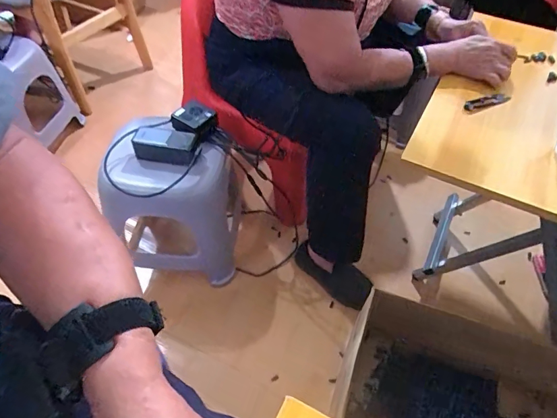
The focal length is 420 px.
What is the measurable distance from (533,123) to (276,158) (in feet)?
1.778

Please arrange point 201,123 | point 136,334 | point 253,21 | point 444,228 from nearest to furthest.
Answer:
point 136,334 → point 253,21 → point 201,123 → point 444,228

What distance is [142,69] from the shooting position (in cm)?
189.8

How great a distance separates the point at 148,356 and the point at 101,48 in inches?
80.07

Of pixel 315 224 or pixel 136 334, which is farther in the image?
pixel 315 224

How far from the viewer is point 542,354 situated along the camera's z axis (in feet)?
2.549

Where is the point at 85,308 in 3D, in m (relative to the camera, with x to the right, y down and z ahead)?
(-0.124, 0.064, 0.268)

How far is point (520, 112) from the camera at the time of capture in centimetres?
76.6

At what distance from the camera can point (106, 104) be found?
1844 mm

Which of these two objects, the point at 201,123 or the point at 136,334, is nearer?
the point at 136,334

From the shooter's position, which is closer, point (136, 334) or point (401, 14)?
point (136, 334)

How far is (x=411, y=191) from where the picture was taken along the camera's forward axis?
131.2cm

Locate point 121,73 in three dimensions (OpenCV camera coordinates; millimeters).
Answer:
(-708, -608, 1884)

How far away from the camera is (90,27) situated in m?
1.914

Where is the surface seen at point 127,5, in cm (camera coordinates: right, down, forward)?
(-63.4, -85.5, 176.4)

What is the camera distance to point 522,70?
883mm

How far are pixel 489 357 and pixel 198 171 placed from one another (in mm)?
710

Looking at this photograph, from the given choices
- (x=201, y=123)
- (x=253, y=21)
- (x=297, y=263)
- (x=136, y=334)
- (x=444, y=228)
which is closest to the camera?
(x=136, y=334)

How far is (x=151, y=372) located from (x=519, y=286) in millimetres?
1157

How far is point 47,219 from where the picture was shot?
29.6cm

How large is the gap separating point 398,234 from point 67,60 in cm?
124.3

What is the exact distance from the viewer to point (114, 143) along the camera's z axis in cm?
99.5

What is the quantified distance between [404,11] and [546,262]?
73.5 centimetres
